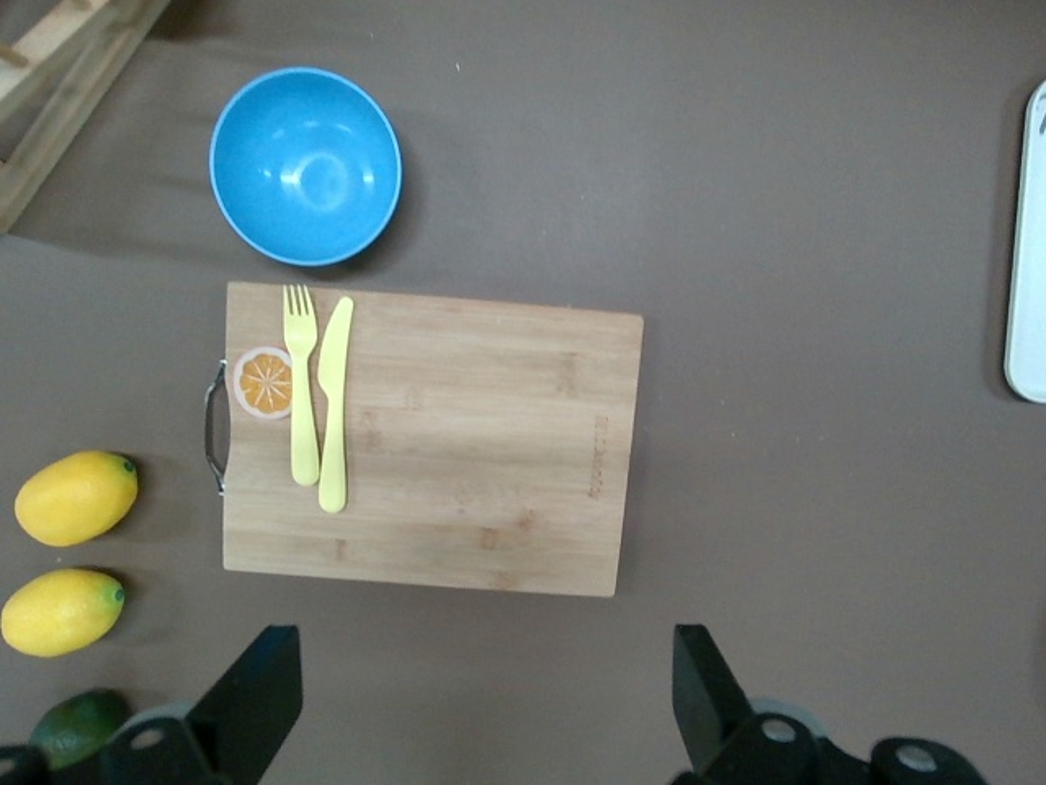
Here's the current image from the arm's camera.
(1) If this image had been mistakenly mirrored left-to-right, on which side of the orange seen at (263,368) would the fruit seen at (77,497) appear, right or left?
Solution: right
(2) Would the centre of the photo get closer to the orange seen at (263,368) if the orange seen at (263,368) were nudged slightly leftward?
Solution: no
